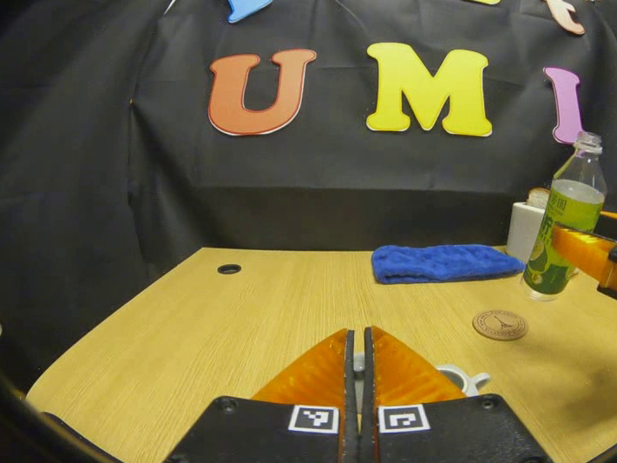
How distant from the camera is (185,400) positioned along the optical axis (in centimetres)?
21.5

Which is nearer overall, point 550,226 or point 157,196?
point 550,226

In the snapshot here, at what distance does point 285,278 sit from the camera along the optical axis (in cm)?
54.2

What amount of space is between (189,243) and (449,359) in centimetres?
70.7

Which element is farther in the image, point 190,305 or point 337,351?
point 190,305

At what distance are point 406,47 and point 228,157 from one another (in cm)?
56.9

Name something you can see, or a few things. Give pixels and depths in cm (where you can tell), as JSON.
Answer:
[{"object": "open white teapot", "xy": [462, 378]}, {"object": "bottle", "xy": [577, 204], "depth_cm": 15.8}, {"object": "folded blue towel", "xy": [439, 263], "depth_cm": 51.4}, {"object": "wooden table", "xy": [217, 334], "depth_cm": 34.7}, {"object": "round coaster", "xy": [500, 325], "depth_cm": 30.8}]

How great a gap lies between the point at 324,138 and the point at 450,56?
1.417ft

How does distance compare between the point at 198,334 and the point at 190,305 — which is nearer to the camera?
the point at 198,334

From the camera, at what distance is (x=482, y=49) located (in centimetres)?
49.1

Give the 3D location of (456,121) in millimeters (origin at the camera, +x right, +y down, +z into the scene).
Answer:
(356, -309, 560)

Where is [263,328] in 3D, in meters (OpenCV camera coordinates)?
(-0.068, 0.155, 0.368)

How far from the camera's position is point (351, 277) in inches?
21.15

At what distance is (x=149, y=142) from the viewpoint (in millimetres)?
663

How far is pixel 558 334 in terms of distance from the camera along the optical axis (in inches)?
9.77

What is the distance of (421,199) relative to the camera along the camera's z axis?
62.0 cm

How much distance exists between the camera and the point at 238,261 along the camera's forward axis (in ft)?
2.066

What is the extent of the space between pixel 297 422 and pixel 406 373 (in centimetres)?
5.5
